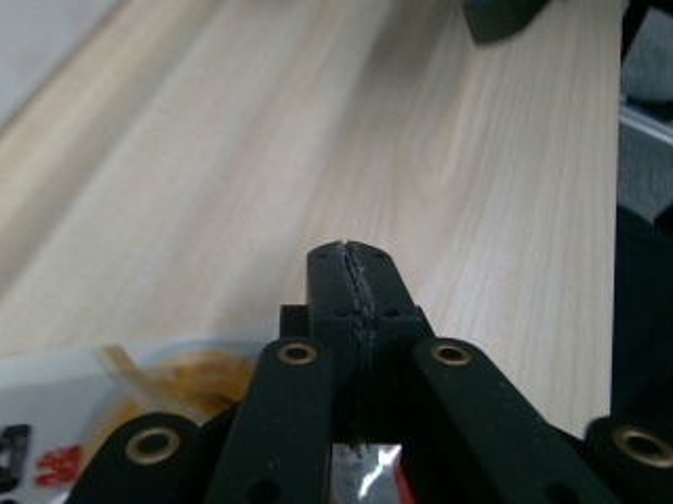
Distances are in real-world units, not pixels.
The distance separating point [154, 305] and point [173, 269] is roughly 1 cm.
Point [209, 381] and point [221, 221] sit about 5 cm from each other.
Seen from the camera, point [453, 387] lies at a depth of 6 cm.
